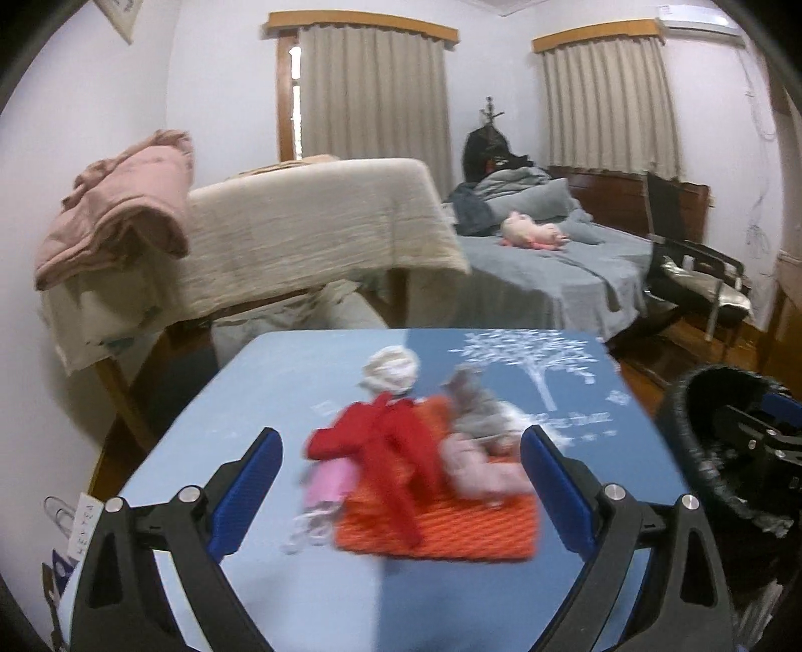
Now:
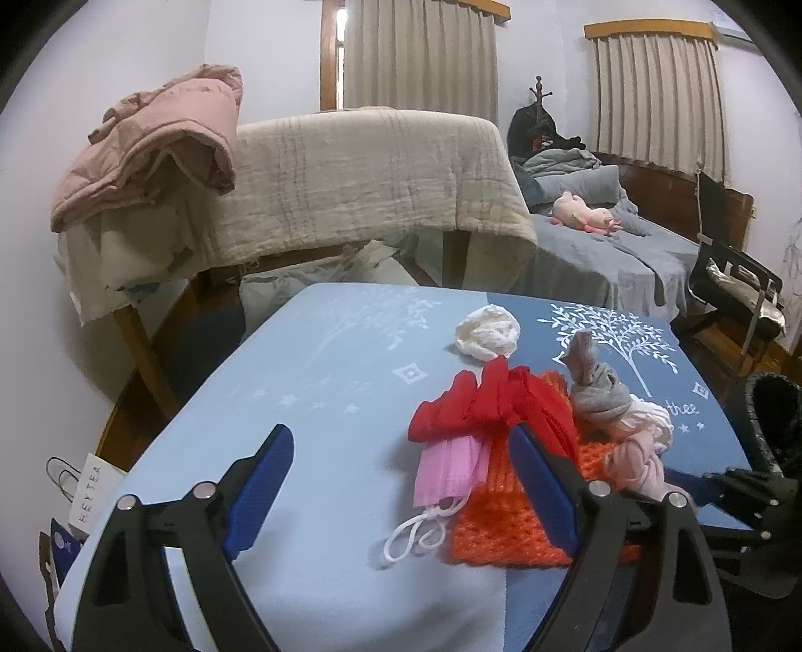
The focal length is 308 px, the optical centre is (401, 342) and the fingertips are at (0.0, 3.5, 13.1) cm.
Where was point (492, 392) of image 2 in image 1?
[364, 422]
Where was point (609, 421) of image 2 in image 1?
[488, 441]
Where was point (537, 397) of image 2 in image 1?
[400, 426]
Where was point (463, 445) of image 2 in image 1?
[342, 463]
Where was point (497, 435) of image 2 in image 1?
[360, 454]
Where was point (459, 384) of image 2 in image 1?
[348, 415]
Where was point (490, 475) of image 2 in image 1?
[360, 486]
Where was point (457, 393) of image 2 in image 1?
[344, 423]
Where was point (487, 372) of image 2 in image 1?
[373, 405]
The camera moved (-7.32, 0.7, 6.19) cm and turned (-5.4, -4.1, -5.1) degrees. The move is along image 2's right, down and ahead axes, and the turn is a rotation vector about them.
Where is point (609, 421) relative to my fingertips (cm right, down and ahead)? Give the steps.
Same point in image 1: (488, 441)
Lens distortion: too large to triangulate
Depth by eye ≈ 17.8 cm
Right of the camera ≈ 14.9 cm
Down from the camera ≈ 5.7 cm
Offset = (right, down, depth) - fingertips = (14.9, 5.7, 17.8) - (0.0, 3.5, 13.1) = (14.9, 2.2, 4.7) cm
Between the fingers? no
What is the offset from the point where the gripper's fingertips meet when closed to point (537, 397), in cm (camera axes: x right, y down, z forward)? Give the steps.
Same point in image 1: (400, 426)
Lens distortion: too large to triangulate
Depth by eye ≈ 16.3 cm
Right of the camera ≈ 7.8 cm
Down from the camera ≈ 3.2 cm
Offset = (right, down, depth) - fingertips = (7.8, 3.2, 16.3) - (0.0, 3.5, 13.1) = (7.8, -0.3, 3.2) cm
Between the fingers? no
